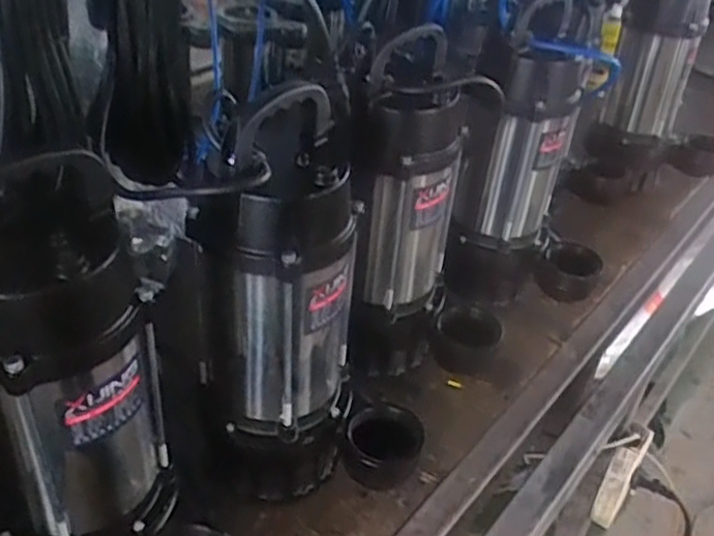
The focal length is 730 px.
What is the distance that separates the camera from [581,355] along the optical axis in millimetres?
962

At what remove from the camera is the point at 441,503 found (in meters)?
0.736

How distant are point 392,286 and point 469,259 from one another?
18.3 cm

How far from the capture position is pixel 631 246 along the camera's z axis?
4.085 feet

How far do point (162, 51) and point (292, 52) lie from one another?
2.787 feet

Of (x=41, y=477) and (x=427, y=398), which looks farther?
(x=427, y=398)

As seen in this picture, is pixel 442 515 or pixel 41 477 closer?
pixel 41 477

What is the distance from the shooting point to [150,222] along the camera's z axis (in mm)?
885

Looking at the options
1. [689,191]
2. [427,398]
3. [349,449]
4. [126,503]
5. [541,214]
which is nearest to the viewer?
[126,503]

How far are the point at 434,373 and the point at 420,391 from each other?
1.15 inches

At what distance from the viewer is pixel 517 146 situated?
869 mm

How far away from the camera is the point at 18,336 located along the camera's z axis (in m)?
0.434

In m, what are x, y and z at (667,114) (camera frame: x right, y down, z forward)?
(0.585, -0.289, 1.381)

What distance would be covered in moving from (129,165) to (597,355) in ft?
2.145

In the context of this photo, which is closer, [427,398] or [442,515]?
[442,515]

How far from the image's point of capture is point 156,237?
2.968ft

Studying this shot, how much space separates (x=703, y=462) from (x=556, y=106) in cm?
140.0

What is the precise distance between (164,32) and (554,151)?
480 millimetres

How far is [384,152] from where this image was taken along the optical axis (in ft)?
2.240

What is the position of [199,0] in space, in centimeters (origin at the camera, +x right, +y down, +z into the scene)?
(-27.3, -46.3, 127.2)

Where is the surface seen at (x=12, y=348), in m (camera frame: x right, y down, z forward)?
(-0.204, 0.047, 0.435)

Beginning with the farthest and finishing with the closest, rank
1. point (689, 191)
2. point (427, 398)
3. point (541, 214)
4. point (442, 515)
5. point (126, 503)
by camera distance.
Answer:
1. point (689, 191)
2. point (541, 214)
3. point (427, 398)
4. point (442, 515)
5. point (126, 503)

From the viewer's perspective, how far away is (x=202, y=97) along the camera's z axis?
145.7cm
